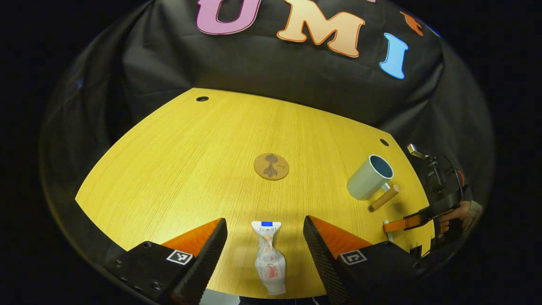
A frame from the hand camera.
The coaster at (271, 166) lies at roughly 0.376m from the camera.
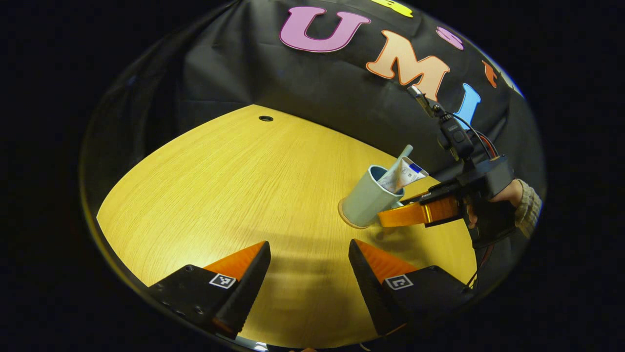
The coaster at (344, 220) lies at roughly 0.289m from the camera.
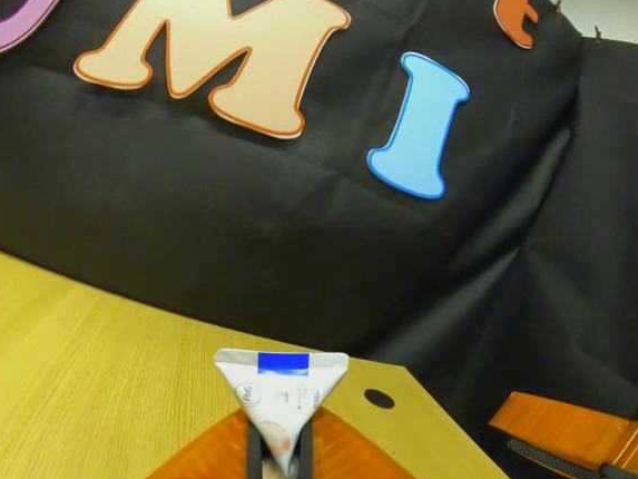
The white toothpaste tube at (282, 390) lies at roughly 0.115m from the camera.
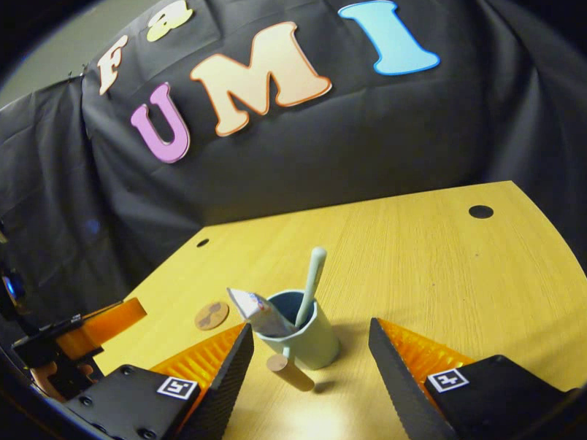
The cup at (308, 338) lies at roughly 0.189m from the camera.
